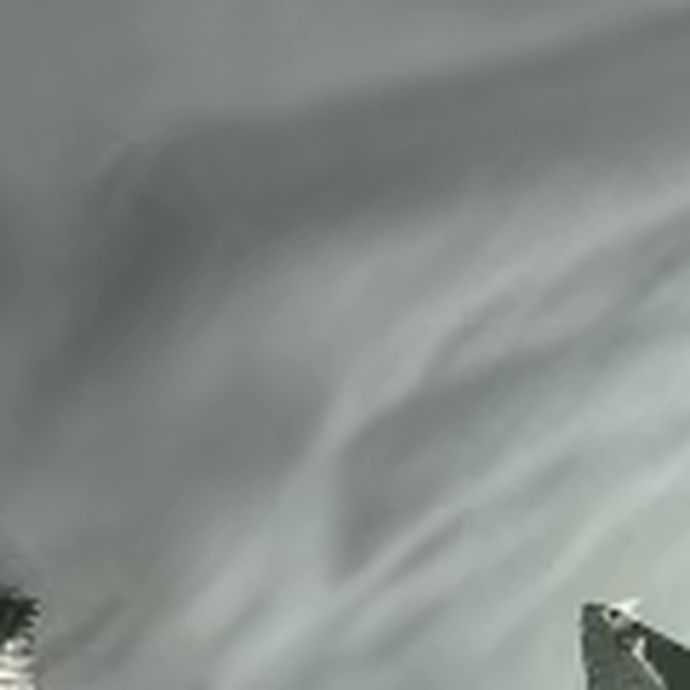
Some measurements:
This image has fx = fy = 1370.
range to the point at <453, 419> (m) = 0.23
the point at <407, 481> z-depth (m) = 0.23
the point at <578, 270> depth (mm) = 226
